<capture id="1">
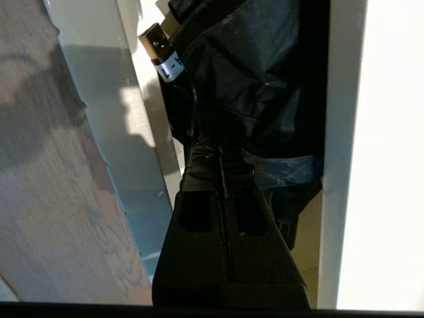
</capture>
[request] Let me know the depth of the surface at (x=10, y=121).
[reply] Close to 44.7 centimeters.
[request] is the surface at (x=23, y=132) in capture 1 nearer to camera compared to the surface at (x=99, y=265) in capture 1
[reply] yes
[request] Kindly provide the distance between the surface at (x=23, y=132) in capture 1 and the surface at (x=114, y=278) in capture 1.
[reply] That's roughly 38.6 centimeters.
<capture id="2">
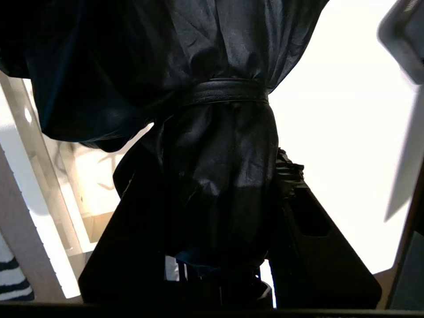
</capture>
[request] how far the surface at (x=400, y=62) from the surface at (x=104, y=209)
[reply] About 42.2 centimeters.
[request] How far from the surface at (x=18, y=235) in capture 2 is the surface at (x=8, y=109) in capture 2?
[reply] About 59.8 centimeters apart.
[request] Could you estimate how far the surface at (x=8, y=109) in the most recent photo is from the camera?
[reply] It's about 22.5 centimeters away.
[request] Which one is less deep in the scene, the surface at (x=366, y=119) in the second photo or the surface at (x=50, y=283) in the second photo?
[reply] The surface at (x=366, y=119) in the second photo is nearer the lens.
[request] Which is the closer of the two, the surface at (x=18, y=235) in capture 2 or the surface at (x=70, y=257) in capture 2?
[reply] The surface at (x=70, y=257) in capture 2 is the nearer one.
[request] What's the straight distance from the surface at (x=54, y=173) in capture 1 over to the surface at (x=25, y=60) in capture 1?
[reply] 20.1 centimeters
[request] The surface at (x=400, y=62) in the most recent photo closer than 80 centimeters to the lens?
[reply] yes
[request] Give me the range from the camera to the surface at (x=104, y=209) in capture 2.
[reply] 41.6 centimeters from the camera.
